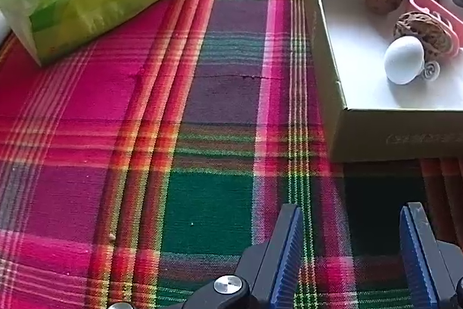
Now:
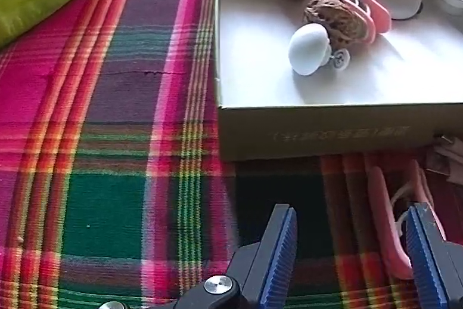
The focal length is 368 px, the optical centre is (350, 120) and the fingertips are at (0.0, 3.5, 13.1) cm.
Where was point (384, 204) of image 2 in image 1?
out of view
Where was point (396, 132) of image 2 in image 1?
out of view
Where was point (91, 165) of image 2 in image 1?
[193, 164]
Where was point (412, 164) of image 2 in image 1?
out of view
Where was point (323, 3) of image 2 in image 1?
[414, 18]
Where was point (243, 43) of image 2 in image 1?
[338, 53]
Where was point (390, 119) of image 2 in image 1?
out of view
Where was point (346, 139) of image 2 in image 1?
[448, 143]
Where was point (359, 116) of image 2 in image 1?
[460, 120]
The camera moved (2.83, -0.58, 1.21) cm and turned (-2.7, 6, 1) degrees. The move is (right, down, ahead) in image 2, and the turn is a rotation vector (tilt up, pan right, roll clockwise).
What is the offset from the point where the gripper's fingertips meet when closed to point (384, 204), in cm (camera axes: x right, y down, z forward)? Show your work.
In image 1: out of view, so can't triangulate
Depth ≈ 14.6 cm
Right of the camera = (x − centre x) × depth ÷ focal length = (384 − 350) × 14.6 ÷ 368 = 1.3 cm
Down from the camera = (y − centre y) × depth ÷ focal length = (204 − 120) × 14.6 ÷ 368 = 3.3 cm
From the fingertips = (right, down, depth) − fingertips = (1.3, 3.3, 14.6) − (0.0, 3.5, 13.1) = (1.3, -0.2, 1.5) cm
Between the fingers? maybe
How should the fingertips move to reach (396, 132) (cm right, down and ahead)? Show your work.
In image 1: out of view, so can't triangulate
Depth ≈ 15.8 cm
Right of the camera = (x − centre x) × depth ÷ focal length = (396 − 350) × 15.8 ÷ 368 = 2.0 cm
Down from the camera = (y − centre y) × depth ÷ focal length = (132 − 120) × 15.8 ÷ 368 = 0.5 cm
From the fingertips = (right, down, depth) − fingertips = (2.0, 0.5, 15.8) − (0.0, 3.5, 13.1) = (2.0, -3.0, 2.7) cm
Between the fingers? no
